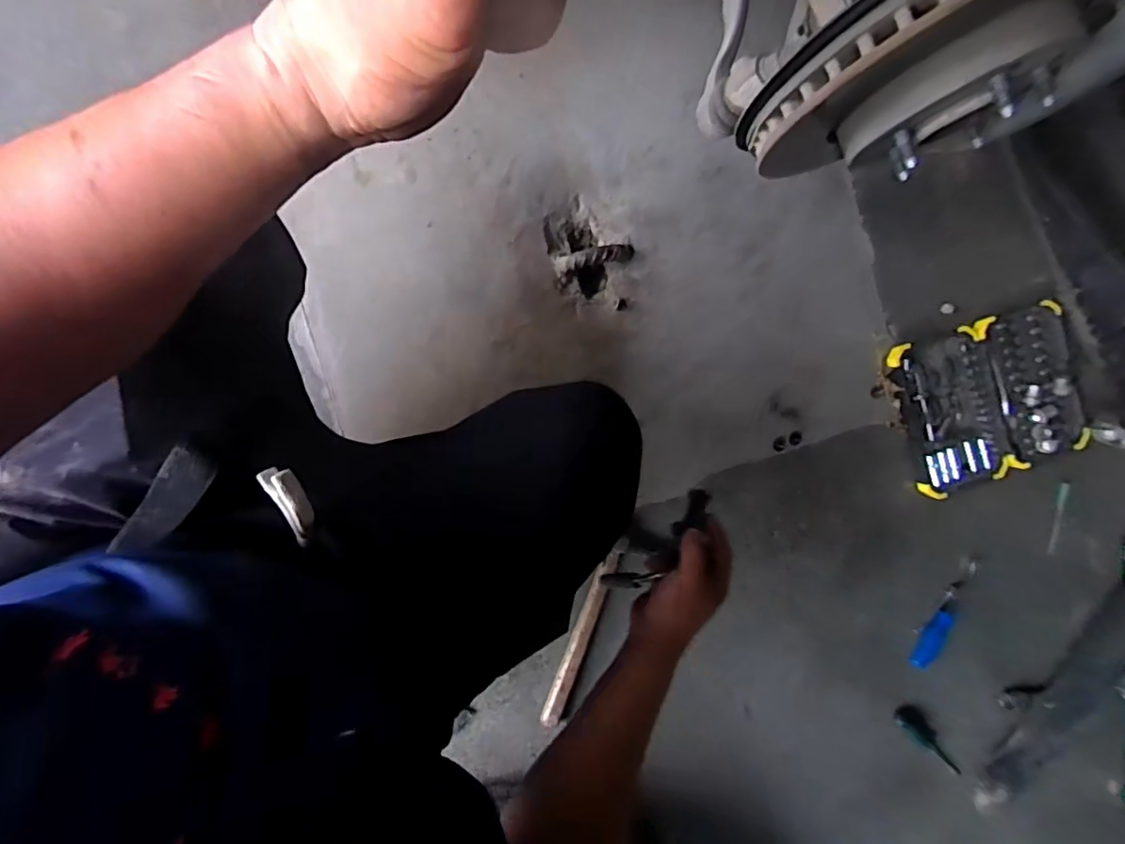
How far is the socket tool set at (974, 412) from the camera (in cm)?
98.7
